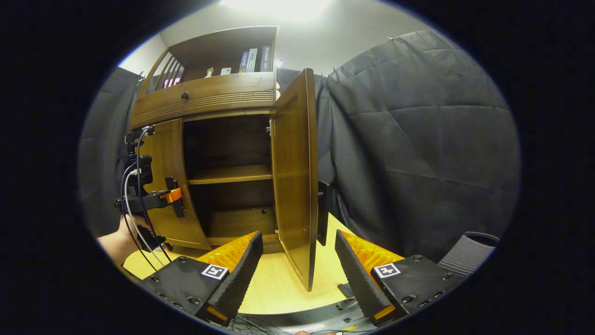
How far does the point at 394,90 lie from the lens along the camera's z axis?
0.604m

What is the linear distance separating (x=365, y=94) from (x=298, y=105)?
92.5cm

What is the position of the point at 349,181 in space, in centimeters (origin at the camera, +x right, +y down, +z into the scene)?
(38.9, 9.2, 109.5)

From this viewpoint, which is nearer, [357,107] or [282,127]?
[282,127]

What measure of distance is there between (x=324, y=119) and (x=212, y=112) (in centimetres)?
106.4

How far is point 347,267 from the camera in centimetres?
9.3

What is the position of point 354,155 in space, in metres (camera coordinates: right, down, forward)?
(0.422, -0.131, 1.058)

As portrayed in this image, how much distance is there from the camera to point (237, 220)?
70.8 cm

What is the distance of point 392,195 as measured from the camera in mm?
771

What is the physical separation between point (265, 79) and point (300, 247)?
52.3 cm

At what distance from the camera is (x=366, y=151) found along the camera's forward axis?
943 mm

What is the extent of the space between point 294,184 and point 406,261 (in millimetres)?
214

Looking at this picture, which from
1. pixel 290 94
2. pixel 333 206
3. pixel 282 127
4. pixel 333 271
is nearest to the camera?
pixel 290 94

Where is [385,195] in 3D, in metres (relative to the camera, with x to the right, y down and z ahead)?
(0.561, 0.180, 0.842)

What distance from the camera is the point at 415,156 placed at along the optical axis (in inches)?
23.44

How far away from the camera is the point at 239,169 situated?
59.7cm

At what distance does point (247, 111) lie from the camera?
39.3 centimetres

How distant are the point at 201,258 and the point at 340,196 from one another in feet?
3.995

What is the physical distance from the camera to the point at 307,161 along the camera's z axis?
0.180 metres

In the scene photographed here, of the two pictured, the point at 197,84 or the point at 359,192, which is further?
the point at 359,192

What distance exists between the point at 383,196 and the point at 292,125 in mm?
892

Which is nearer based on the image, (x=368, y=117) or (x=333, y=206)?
(x=368, y=117)

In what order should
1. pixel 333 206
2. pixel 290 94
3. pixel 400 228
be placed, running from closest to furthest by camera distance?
pixel 290 94, pixel 400 228, pixel 333 206
